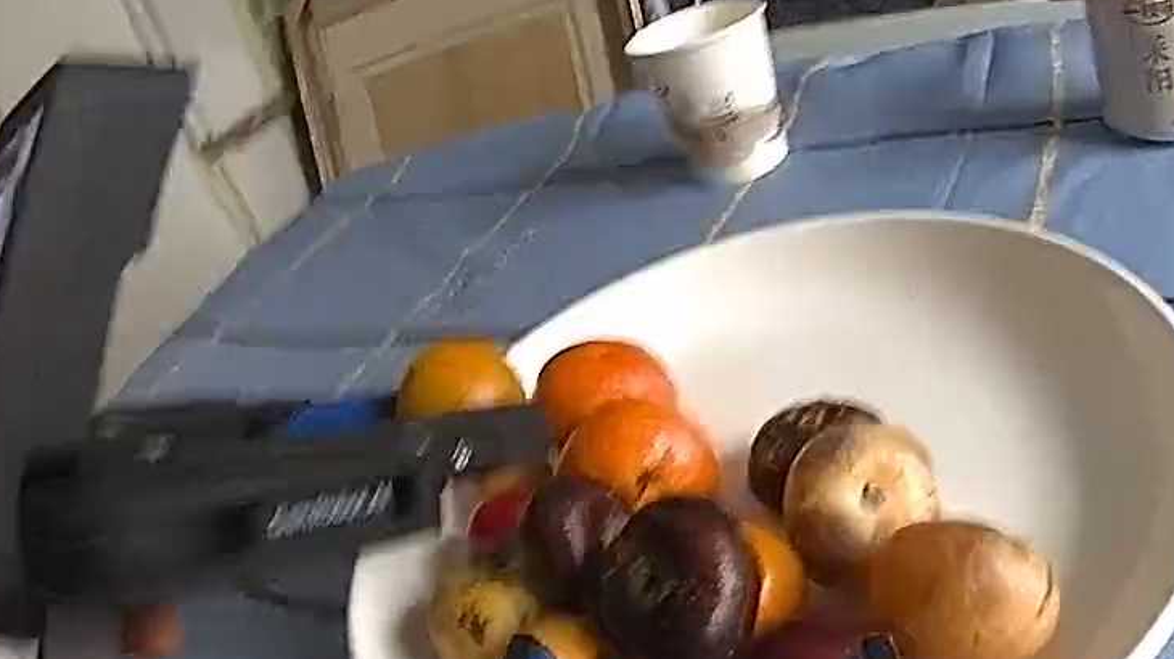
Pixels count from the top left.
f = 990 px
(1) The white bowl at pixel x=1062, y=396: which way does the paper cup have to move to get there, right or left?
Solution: right
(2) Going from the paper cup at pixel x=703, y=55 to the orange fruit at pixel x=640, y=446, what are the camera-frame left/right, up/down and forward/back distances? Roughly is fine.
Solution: left 0.02 meters, down 0.18 meters, back 0.19 meters
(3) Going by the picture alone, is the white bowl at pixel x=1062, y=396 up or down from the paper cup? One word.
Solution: down
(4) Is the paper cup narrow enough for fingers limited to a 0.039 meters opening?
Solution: no
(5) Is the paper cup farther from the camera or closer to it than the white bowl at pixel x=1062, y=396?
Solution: farther
